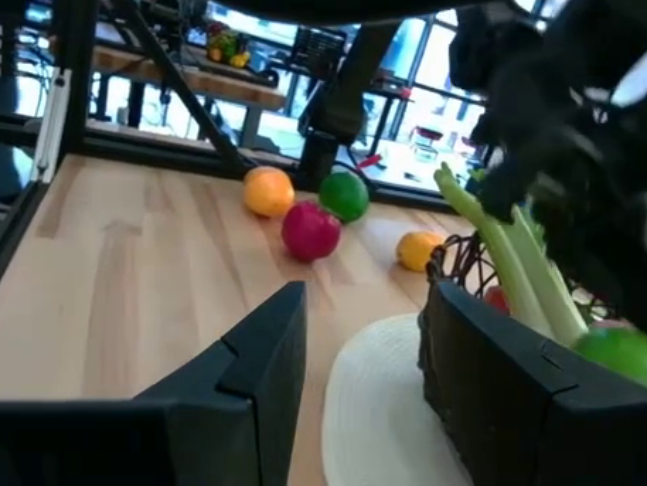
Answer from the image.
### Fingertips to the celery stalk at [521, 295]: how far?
About 0.277 m straight-line.

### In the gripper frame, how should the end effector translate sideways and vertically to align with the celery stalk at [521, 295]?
You'd move 0.132 m right and 0.113 m down.

